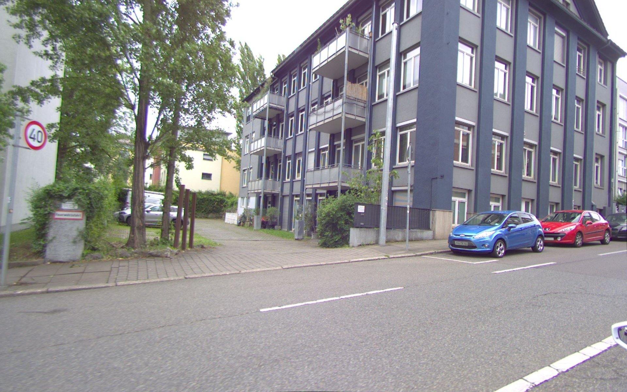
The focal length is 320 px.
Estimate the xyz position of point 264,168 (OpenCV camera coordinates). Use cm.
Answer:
(-523, -290, 3283)

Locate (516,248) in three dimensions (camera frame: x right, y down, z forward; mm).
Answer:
(7299, 1752, 11701)

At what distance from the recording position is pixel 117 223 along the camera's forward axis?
65.8 feet

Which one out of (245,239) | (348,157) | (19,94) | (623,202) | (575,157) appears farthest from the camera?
(623,202)

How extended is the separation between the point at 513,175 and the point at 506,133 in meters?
2.25

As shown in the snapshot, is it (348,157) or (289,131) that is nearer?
(348,157)

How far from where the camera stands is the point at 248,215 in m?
30.3

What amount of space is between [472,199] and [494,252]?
253 inches

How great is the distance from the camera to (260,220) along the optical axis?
29871 mm

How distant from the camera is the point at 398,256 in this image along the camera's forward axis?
391 inches

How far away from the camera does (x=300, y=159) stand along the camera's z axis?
2638cm

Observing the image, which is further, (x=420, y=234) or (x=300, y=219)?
(x=300, y=219)

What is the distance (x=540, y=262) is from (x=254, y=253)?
8156 millimetres

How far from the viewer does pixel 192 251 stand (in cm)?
994

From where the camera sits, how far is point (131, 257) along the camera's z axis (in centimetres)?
844

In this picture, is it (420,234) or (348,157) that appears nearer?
(420,234)

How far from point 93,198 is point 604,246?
17.0 m

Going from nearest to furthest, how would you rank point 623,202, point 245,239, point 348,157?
point 245,239 → point 348,157 → point 623,202

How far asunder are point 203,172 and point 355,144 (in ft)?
109

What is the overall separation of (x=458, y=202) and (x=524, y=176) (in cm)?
539

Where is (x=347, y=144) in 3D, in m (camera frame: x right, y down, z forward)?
(2.01, -3.34, 20.68)

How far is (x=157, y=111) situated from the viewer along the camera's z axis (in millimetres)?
9223

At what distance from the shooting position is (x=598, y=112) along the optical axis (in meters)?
24.3
